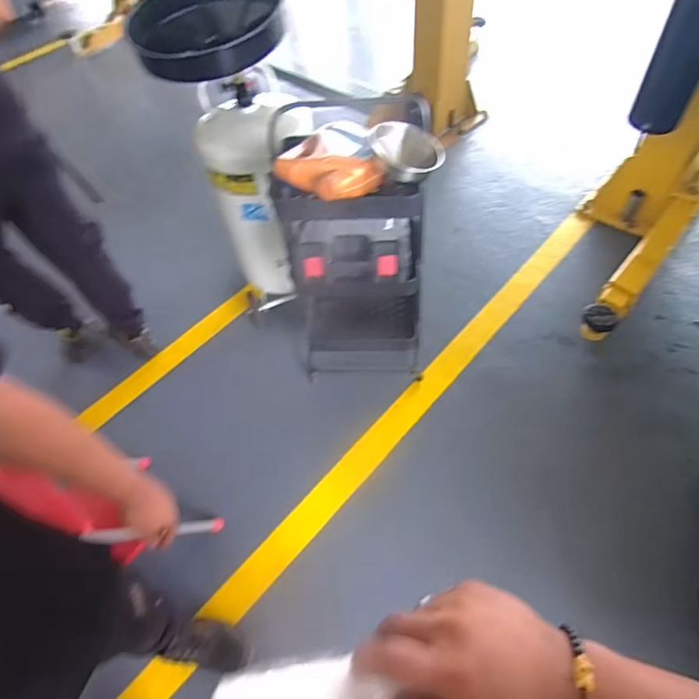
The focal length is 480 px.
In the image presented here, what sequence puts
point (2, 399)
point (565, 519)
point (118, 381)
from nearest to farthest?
point (2, 399), point (565, 519), point (118, 381)

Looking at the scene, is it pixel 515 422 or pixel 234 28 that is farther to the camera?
pixel 515 422

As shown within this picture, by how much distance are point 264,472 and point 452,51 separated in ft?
6.645

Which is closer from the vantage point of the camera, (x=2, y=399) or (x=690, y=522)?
(x=2, y=399)

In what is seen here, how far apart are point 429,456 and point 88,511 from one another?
1.087 m

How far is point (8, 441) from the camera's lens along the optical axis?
1.749 ft

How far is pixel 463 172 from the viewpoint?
7.923ft

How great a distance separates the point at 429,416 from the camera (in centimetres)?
174.2

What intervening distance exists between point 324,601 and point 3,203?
1.558m

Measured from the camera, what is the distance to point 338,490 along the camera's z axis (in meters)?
1.651

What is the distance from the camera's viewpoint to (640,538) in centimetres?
148.7

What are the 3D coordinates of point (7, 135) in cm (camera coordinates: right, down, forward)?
(-92.7, -58.1, 130.0)

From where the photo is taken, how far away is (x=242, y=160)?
59.05 inches

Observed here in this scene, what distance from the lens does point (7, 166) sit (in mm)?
1357

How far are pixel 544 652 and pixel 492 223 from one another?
80.94 inches

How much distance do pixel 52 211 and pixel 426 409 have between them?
1391 mm

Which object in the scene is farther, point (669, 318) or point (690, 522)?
point (669, 318)

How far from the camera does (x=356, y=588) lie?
5.177 feet

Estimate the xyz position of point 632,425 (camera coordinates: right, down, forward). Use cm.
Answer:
(93.0, 25.0, 157.8)

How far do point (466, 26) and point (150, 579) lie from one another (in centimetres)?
252.4

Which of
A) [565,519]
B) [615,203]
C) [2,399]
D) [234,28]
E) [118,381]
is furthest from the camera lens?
[615,203]

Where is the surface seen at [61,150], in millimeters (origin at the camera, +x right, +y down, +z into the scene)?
(-1422, -983, 2367)

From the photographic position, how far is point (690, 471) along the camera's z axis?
146.4 centimetres
